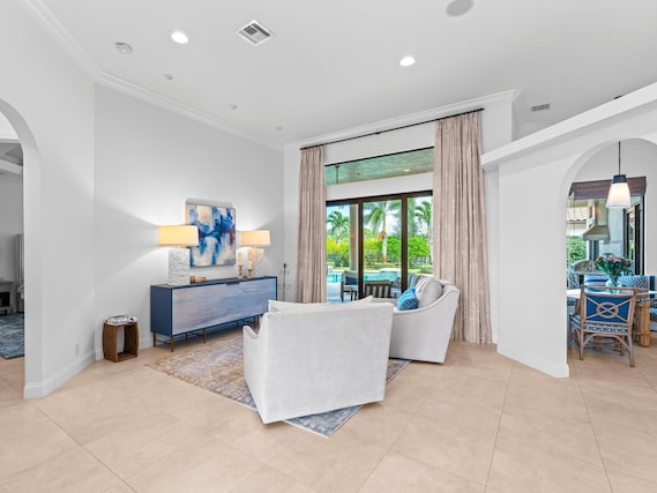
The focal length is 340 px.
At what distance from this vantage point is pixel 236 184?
558 centimetres

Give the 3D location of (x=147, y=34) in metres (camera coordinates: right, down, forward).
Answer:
(-1.69, -1.97, 3.09)

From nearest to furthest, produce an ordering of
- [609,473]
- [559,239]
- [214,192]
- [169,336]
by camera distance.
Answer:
[609,473] < [559,239] < [169,336] < [214,192]

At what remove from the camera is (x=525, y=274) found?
384 cm

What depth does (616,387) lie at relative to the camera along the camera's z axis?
3202 millimetres

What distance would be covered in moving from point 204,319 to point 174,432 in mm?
2196

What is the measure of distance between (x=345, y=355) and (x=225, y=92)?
11.9 ft

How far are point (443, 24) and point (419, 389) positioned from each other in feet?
10.8

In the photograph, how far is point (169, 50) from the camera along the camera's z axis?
3.36 metres

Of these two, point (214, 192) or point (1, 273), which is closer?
point (214, 192)

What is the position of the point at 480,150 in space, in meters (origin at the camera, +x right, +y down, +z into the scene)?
(2.04, -1.29, 4.68)

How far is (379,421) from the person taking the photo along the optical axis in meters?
2.51

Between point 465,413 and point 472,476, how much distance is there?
29.7 inches

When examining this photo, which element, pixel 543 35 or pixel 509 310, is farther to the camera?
pixel 509 310

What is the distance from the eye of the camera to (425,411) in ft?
8.82

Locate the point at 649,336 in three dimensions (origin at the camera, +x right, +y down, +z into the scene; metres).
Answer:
(4.02, 1.13, 4.46)

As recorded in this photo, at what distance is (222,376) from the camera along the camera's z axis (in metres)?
3.31

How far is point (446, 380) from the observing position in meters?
3.33

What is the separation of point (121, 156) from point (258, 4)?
2430 mm

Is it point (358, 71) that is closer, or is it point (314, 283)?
point (358, 71)

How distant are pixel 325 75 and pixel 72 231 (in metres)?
3.20

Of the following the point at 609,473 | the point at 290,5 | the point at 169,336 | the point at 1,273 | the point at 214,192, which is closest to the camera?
the point at 609,473

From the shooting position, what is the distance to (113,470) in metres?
1.92
